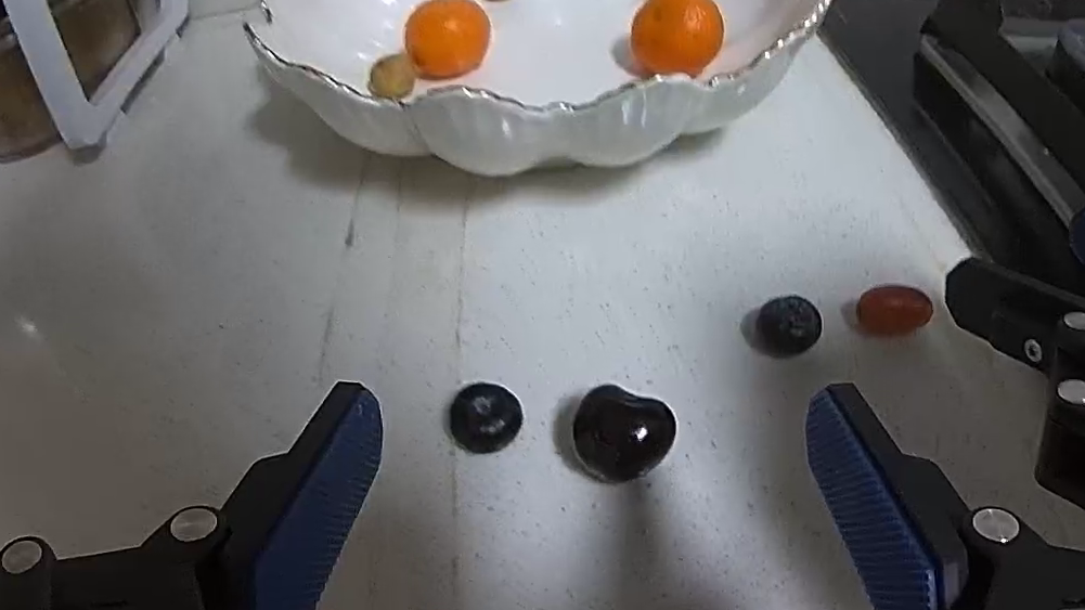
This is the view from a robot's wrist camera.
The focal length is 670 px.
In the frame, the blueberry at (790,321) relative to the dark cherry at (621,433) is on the right.
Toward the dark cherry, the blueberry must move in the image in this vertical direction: down.
